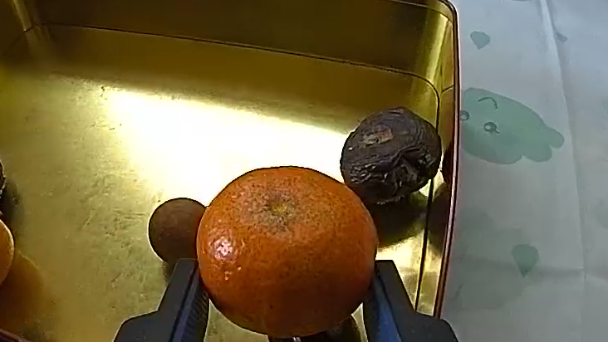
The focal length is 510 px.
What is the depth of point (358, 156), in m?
0.182
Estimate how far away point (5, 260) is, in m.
0.160
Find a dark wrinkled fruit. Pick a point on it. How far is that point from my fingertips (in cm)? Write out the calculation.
Where the fingertips would meet: at (289, 284), depth ≈ 12.9 cm
Dark wrinkled fruit: at (391, 154), depth ≈ 17.2 cm
Ahead = object depth - fingertip depth = 17.2 - 12.9 = 4.3 cm
Right of the fingertips ≈ 3.5 cm
Down from the fingertips ≈ -3.3 cm
Distance = sqrt(ahead^2 + right^2 + down^2) = sqrt(4.3^2 + 3.5^2 + (-3.3)^2) = 6.5 cm
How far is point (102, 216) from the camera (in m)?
0.193
